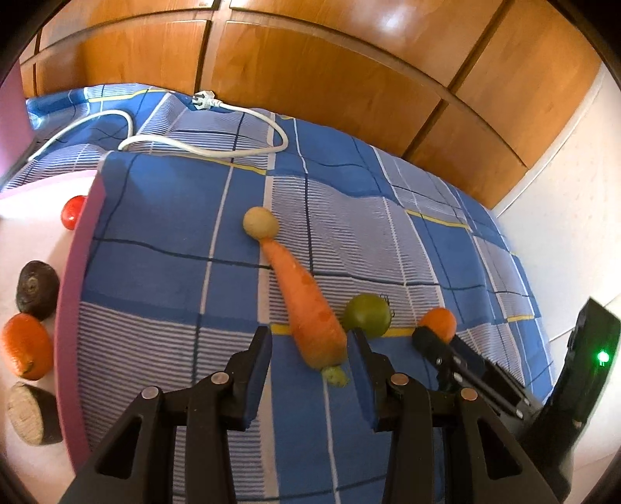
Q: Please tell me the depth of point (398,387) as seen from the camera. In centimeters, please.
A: 7.1
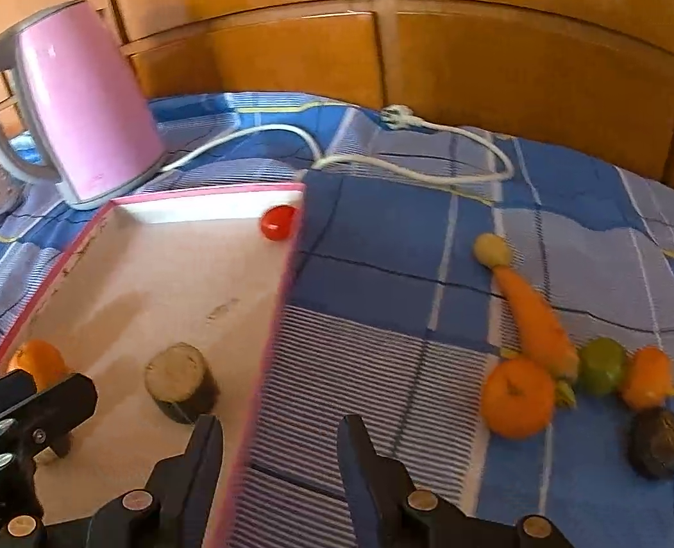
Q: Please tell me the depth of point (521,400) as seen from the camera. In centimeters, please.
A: 15.6
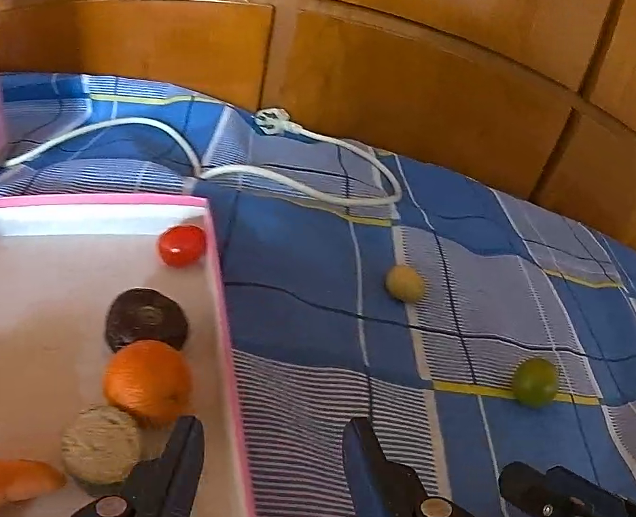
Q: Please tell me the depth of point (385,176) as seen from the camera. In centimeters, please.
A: 42.1
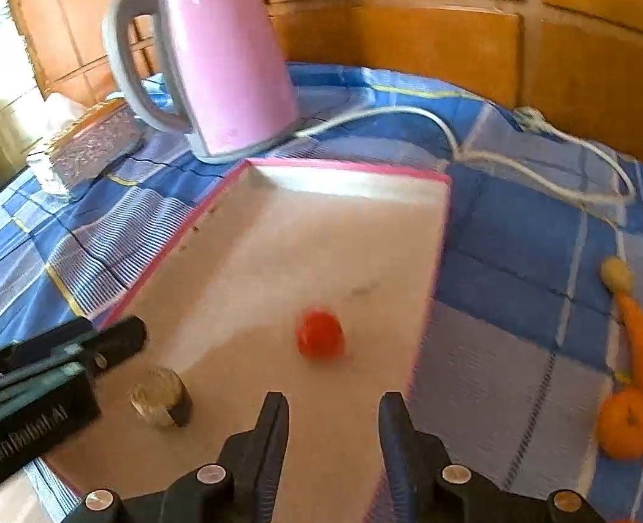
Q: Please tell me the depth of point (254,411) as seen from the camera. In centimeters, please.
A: 18.7
